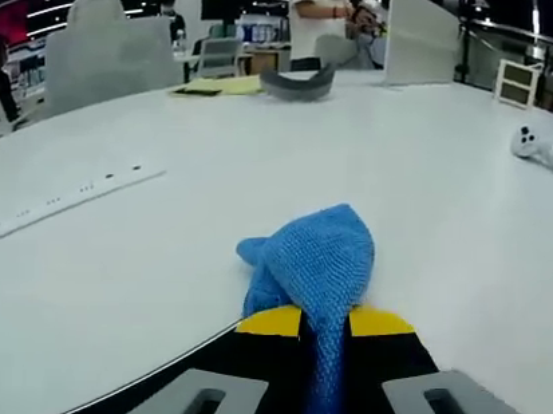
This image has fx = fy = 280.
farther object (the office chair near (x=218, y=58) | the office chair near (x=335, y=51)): the office chair near (x=218, y=58)
